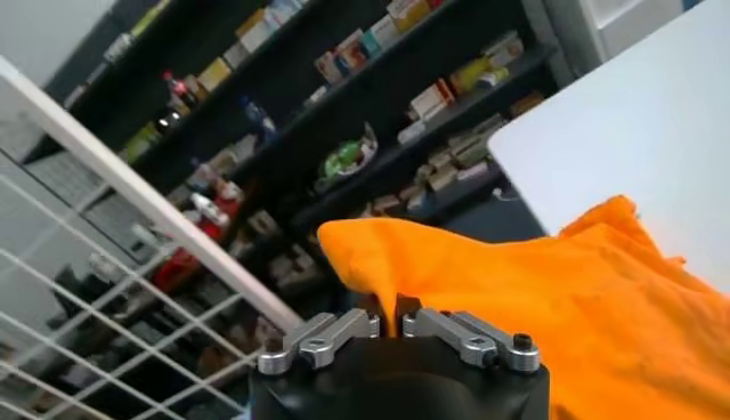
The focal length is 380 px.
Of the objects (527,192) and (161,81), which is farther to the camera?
(161,81)

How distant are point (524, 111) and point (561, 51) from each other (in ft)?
0.901

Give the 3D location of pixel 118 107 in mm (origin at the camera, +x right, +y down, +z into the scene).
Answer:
(-1206, -526, 1818)

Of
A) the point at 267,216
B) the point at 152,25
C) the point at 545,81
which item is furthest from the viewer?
the point at 267,216

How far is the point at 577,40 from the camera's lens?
1423 mm

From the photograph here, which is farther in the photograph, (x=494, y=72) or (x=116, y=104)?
(x=116, y=104)

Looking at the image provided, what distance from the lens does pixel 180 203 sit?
202.6cm

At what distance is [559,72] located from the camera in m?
1.663

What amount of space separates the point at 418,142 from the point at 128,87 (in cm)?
139.0

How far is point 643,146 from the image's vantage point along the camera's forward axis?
38.2 centimetres

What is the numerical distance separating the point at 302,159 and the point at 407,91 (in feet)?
2.025

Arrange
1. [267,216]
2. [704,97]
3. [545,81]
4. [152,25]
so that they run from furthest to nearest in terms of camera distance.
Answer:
[267,216] > [545,81] > [152,25] > [704,97]

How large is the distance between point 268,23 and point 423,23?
59.1 cm

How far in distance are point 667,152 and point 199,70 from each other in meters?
1.838

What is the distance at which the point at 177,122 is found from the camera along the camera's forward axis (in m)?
1.608

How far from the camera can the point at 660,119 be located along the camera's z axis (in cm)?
39.4

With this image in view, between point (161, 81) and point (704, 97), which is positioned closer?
point (704, 97)

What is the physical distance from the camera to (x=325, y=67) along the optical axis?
167.4 centimetres

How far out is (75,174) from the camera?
1.922 m

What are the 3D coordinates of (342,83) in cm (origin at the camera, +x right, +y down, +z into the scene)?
(-9.3, -54.0, 154.0)

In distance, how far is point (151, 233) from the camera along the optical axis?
5.407 feet

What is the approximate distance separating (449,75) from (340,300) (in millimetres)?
1212

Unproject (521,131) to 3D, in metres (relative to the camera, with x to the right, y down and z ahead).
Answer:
(0.227, -0.122, 0.544)
